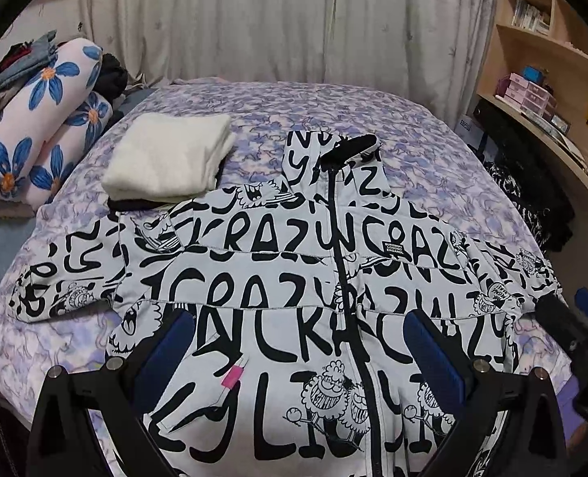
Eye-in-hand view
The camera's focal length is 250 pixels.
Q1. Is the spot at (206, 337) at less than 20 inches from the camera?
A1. yes

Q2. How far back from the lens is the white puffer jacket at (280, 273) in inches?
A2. 15.2 inches

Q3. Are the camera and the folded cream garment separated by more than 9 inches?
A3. yes

